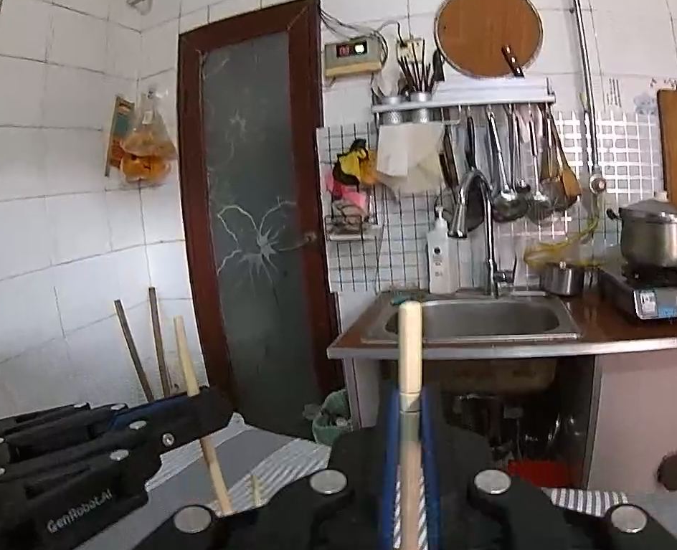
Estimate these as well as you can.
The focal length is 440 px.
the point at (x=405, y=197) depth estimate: 1.47 metres
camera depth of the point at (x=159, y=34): 1.67 metres
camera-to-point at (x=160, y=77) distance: 1.69 metres
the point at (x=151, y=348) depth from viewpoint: 1.86 metres
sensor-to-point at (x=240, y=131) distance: 1.64 metres
